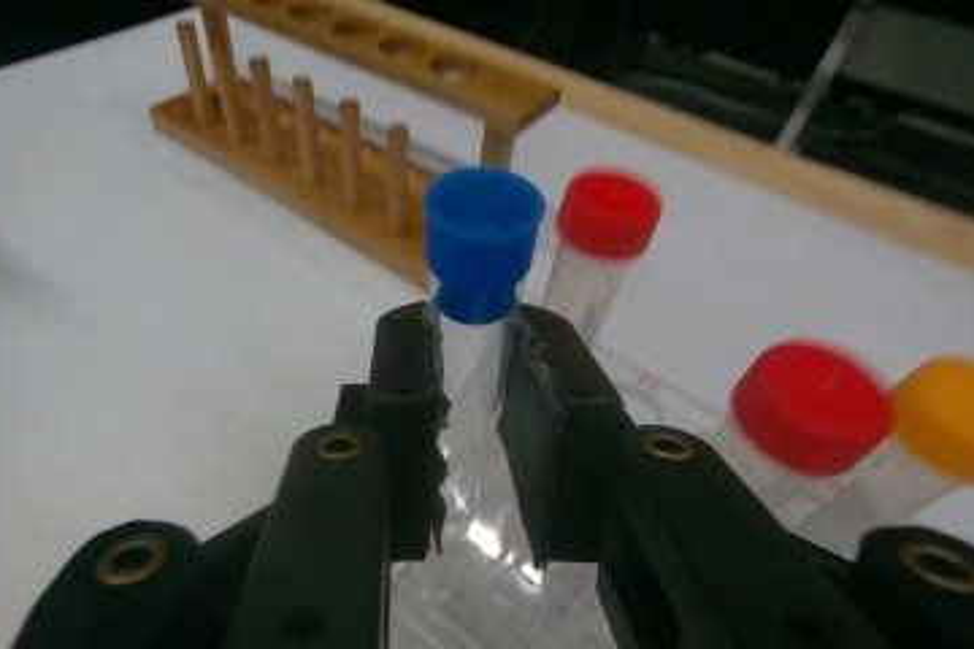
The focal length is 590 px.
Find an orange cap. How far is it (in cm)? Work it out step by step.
Pixel: (942, 412)
Endpoints: (938, 358), (938, 469)
Apparent span = 469 - 358 = 111 px
Real span: about 2.0 cm
Distance from the camera = focal length * real span / apparent span = 590 * 2.0 / 111 = 10.6 cm
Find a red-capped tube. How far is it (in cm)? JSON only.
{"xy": [601, 244], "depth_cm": 12.5}
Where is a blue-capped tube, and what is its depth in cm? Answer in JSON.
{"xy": [480, 271], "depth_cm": 6.5}
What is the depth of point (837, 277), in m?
0.30
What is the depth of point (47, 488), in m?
0.21
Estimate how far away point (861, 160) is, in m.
1.57
